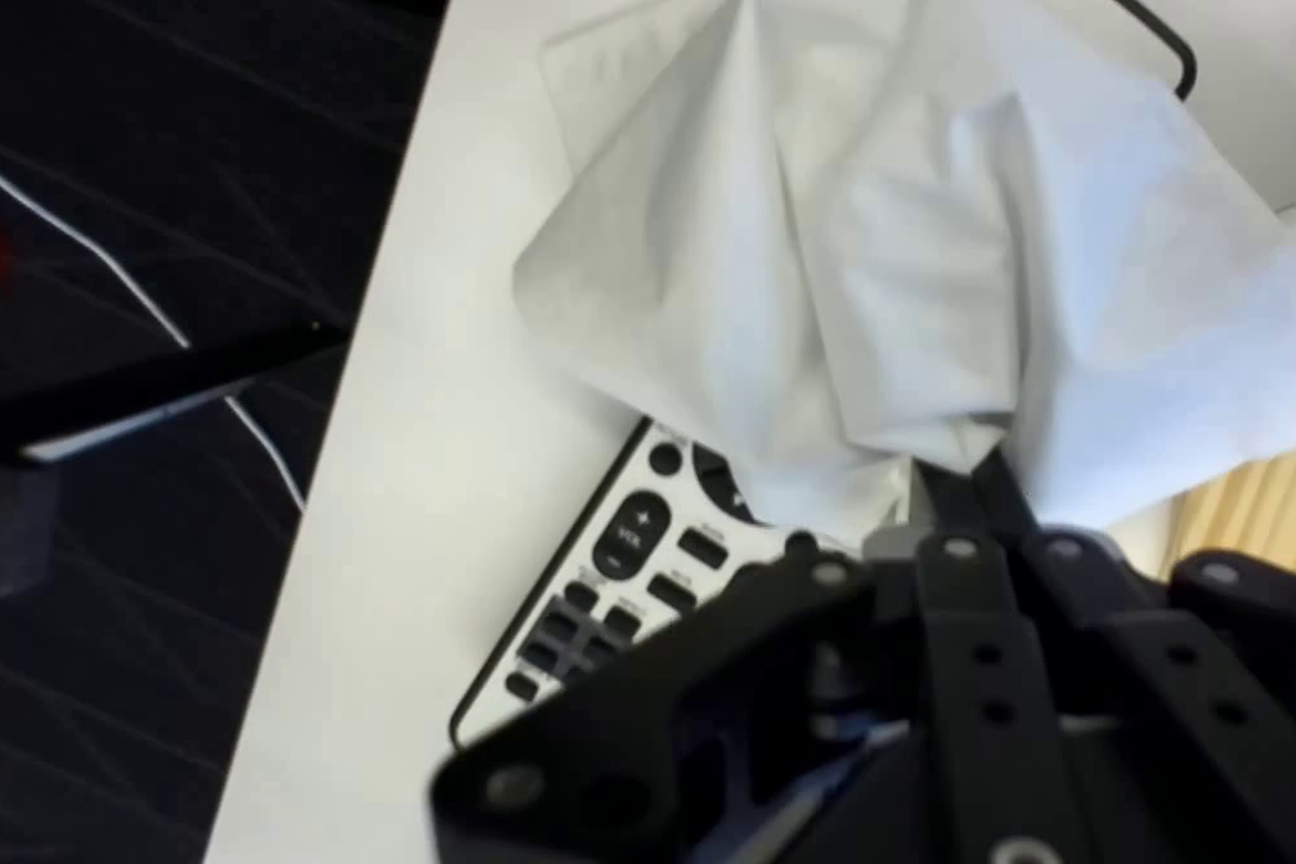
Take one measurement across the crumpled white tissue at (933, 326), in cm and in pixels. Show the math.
Physical size ≈ 9.7 cm
Opposite edges: (778, 526), (1135, 68)
Size in pixels = √((1135 - 778)² + (526 - 68)²) = 581 px
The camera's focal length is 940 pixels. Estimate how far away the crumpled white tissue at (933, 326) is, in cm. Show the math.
Depth = focal length × physical size / size in pixels = 940 × 9.7 / 581 = 15.7 cm
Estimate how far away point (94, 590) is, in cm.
104.4
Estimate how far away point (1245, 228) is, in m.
0.153
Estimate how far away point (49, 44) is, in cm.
92.5
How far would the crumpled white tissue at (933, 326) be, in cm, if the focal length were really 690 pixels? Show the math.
Depth = focal length × physical size / size in pixels = 690 × 9.7 / 581 = 11.5 cm
